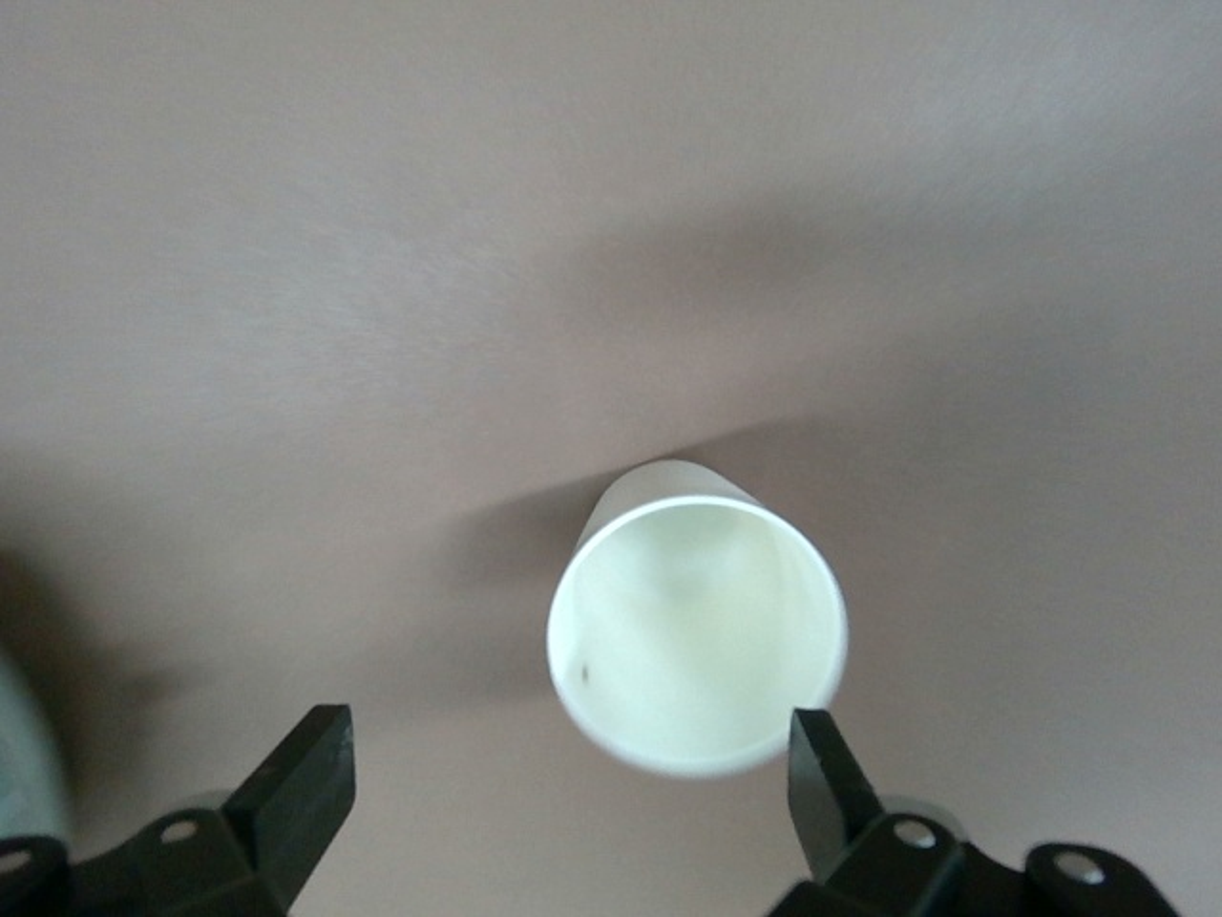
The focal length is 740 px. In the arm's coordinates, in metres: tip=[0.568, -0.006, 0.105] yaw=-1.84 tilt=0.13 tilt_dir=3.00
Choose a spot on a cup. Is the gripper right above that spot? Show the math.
Cup: pixel (697, 625)
Spot straight below the gripper: (576, 674)
Gap right in the image ≈ 0.040 m
Gap up in the image ≈ -0.012 m (as if seen from straight overhead; perspective puts the point's pixel above the landing spot)
Image right, in the arm's axes = (cos(yaw), sin(yaw)) = (cos(-1.84), sin(-1.84)) = (-0.266, -0.964)
Image up, in the arm's axes = (-sin(yaw), cos(yaw)) = (0.964, -0.266)
Move = gap right · image right + gap up · image up = 0.040 · (-0.266, -0.964) + (-0.012) · (0.964, -0.266) = (-0.022, -0.035) m
New position = tip + move = (0.568, -0.006) + (-0.022, -0.035) = (0.546, -0.041) m
Distance to move = √((-0.022)² + (-0.035)²) = 0.041 m
Lined up (within 0.02 m)? 0.041 ≥ 0.02, so no
